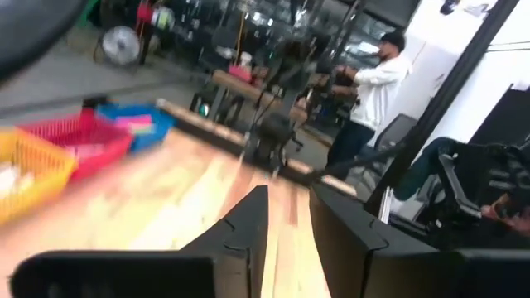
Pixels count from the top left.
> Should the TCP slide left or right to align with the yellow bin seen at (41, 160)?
Left.
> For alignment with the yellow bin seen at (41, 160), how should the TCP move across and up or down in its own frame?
Left 34.1 cm / down 8.9 cm.
